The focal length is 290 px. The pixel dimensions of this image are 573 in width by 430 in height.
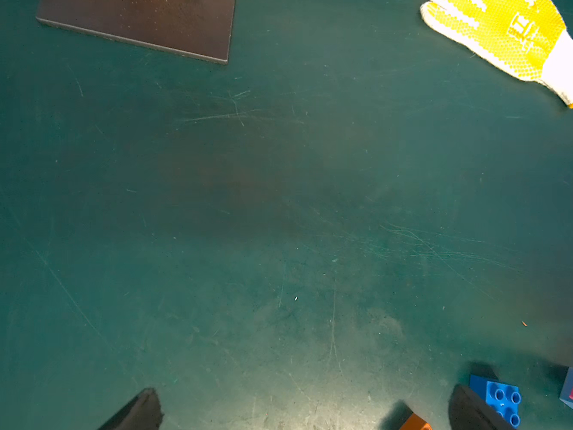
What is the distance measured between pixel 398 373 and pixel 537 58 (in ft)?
1.121

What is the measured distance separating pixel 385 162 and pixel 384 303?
12.0 cm

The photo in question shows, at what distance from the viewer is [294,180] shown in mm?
251

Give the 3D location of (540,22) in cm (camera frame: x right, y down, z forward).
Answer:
(28.2, -20.0, 30.4)

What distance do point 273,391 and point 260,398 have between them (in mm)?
11

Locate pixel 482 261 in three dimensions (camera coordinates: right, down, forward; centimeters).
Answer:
(18.8, 4.2, 26.3)

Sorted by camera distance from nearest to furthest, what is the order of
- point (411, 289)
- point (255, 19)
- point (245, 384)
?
1. point (245, 384)
2. point (411, 289)
3. point (255, 19)

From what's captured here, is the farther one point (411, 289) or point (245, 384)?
point (411, 289)

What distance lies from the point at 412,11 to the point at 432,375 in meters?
0.336

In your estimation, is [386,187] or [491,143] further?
[491,143]

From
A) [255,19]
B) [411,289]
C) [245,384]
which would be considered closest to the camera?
[245,384]

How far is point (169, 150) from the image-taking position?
241 mm

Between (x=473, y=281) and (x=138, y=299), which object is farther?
(x=473, y=281)

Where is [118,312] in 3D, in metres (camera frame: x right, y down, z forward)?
(-0.120, 0.066, 0.216)

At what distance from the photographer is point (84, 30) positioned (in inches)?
9.74

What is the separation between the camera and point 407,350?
0.239 metres

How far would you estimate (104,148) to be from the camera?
234 millimetres

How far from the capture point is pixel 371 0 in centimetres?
29.5

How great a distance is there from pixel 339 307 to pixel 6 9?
343mm

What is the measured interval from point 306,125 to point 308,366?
0.190 meters

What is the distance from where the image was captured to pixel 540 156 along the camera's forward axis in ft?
0.964

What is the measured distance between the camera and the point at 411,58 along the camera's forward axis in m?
0.290

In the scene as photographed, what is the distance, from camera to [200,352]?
0.716 feet
